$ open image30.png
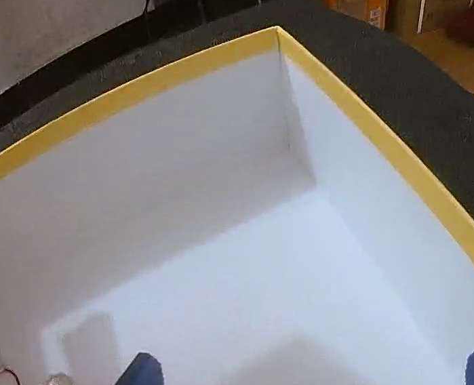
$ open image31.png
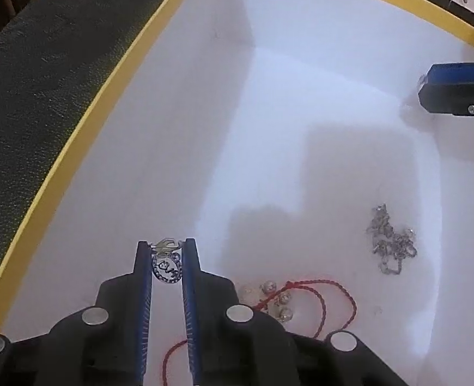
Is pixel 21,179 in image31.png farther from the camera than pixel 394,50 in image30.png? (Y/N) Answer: N
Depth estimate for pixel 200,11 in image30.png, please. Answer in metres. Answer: 0.939 m
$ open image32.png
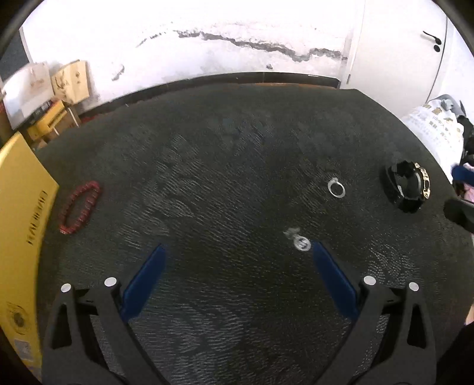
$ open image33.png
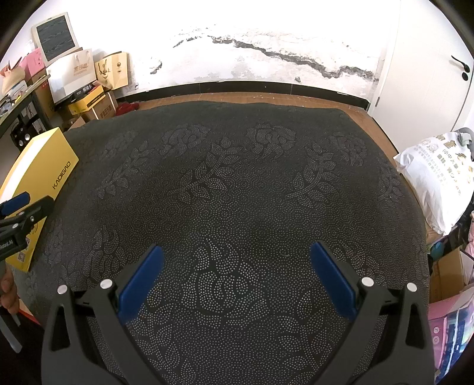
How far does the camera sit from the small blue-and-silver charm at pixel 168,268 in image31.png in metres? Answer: 0.118 m
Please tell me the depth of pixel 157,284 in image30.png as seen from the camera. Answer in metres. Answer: 0.258 m
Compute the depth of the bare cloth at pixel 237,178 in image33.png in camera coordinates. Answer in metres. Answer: 0.259 m
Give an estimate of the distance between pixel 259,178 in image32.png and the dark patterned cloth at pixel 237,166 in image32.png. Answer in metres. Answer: 0.027 m
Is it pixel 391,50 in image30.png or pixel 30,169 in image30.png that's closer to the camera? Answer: Pixel 30,169 in image30.png
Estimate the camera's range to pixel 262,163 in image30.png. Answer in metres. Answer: 0.298 m
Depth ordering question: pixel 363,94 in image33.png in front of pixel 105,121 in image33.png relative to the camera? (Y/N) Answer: N
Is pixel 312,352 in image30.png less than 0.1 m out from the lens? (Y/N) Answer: N
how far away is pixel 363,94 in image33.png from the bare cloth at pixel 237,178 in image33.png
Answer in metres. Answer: 1.786 m
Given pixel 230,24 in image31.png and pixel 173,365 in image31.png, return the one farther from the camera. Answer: Pixel 230,24 in image31.png
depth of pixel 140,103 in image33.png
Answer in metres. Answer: 1.411 m
